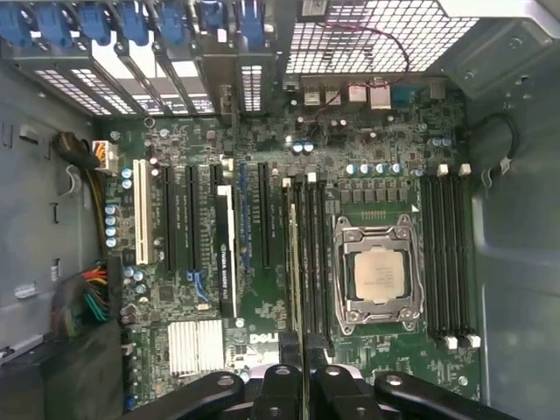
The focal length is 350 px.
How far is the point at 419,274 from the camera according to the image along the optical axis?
1.002 ft

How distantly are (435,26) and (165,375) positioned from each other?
326 millimetres

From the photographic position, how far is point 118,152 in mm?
295

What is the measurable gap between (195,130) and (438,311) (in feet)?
0.872

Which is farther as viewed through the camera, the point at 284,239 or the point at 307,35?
the point at 284,239

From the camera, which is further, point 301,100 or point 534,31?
point 301,100

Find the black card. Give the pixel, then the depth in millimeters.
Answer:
[225,254], 229 millimeters

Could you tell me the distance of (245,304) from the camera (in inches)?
11.72

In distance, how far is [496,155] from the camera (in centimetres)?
28.0

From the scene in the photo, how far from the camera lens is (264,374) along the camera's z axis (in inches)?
4.63

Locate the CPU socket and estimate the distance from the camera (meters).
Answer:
(378, 274), 0.297 meters

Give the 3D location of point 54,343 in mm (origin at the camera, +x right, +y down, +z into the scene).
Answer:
(-136, 78, 208)

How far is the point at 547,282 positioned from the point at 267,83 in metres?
0.235

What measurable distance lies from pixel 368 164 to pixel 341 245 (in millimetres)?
75

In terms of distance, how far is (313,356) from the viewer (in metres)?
0.139

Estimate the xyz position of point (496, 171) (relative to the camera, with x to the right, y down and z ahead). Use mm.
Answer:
(179, -36, 282)

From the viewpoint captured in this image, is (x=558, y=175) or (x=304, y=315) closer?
(x=558, y=175)

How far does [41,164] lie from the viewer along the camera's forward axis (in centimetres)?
22.2

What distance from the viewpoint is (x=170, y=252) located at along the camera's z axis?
29.3 cm
